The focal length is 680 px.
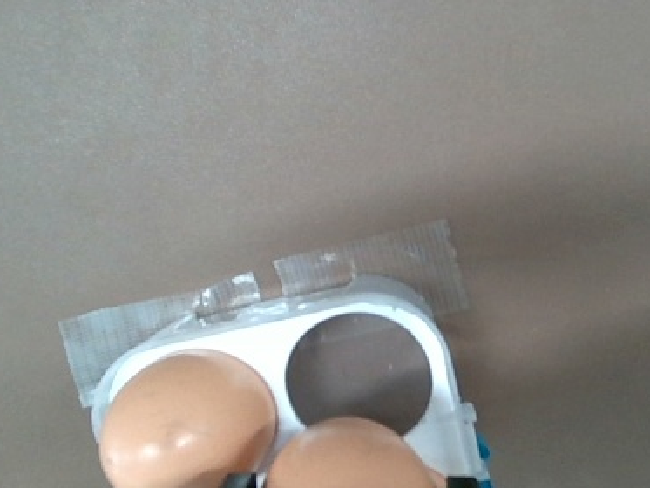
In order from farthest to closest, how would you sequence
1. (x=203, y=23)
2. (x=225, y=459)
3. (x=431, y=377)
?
(x=203, y=23), (x=431, y=377), (x=225, y=459)

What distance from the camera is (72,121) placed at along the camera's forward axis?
22.3 cm

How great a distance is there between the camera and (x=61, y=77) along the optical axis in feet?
0.73

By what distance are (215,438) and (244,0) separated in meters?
0.13

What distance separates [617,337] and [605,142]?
0.07 meters

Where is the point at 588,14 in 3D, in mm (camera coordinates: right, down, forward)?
(81, -71, 202)

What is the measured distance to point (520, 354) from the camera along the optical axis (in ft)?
0.72

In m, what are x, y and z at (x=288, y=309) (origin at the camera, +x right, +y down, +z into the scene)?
(-0.011, 0.020, 0.203)

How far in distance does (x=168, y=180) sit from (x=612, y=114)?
0.468 feet

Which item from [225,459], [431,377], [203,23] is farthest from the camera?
[203,23]

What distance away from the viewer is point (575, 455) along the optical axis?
22.4 cm

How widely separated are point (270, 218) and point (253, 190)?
0.41 inches

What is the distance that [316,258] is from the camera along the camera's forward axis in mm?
222

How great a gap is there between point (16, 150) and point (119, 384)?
0.09 m

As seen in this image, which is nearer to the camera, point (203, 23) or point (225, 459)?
point (225, 459)

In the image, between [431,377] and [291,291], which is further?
[291,291]

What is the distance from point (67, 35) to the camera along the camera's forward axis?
8.63 inches

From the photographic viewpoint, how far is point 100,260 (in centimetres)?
22.9

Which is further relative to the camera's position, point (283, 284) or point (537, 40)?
point (283, 284)

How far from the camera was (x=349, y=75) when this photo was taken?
0.21 metres

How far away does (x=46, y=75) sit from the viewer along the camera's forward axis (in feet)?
0.73

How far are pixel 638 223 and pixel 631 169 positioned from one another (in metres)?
0.02

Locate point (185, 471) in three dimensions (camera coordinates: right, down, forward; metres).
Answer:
(-0.034, 0.056, 0.168)
